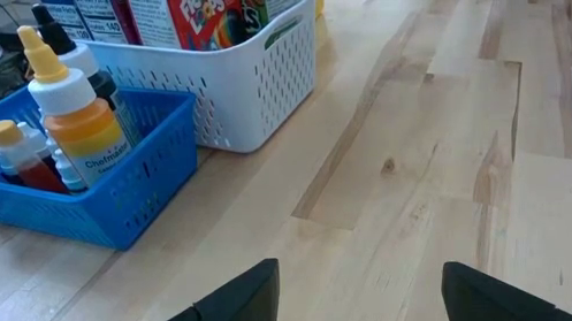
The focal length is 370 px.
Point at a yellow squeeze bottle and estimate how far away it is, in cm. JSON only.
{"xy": [79, 122], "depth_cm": 20.1}
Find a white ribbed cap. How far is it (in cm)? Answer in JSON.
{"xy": [65, 97], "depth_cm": 19.3}
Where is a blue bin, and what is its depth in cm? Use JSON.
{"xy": [103, 218], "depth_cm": 20.6}
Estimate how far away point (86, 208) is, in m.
0.194
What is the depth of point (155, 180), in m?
0.239
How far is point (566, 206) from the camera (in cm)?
23.1
